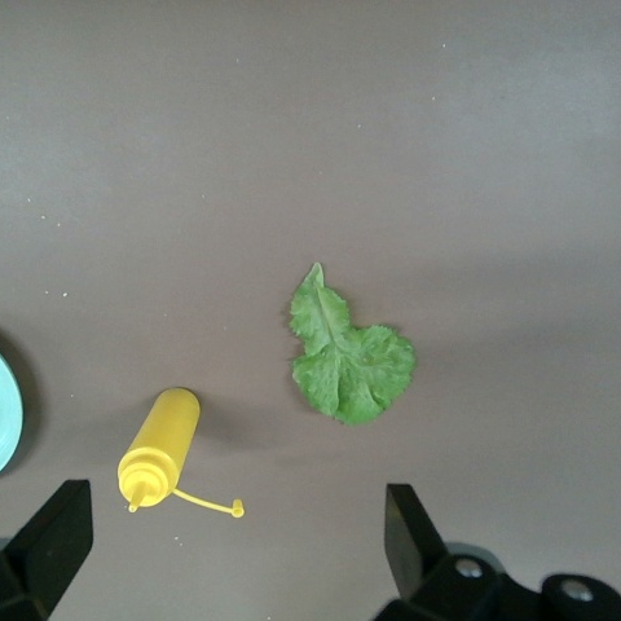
Would shifting the green lettuce leaf a little to the left in the picture bring it closer to the yellow squeeze bottle at pixel (150, 466) there?
Answer: yes
Which of the yellow squeeze bottle at pixel (150, 466) or the green lettuce leaf could be slid left, as the camera sees it, without getting any closer to the other?
Answer: the yellow squeeze bottle
